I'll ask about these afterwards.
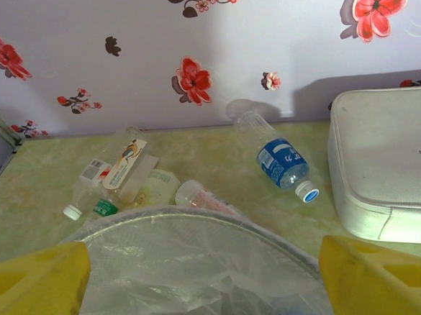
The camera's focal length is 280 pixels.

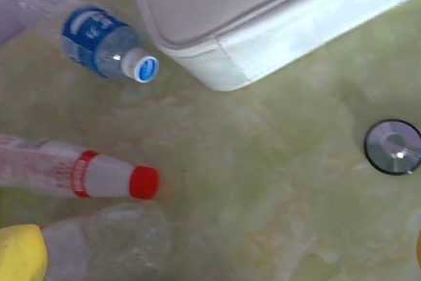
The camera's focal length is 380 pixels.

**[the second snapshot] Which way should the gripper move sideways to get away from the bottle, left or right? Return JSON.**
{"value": "right"}

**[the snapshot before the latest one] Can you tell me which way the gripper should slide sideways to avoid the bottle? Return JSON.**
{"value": "left"}

